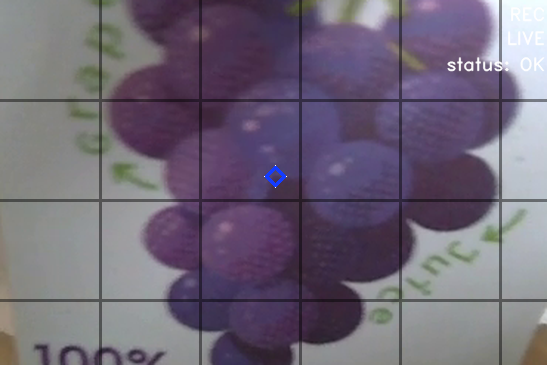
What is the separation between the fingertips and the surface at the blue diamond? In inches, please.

Around 2 inches to the surface at the blue diamond.

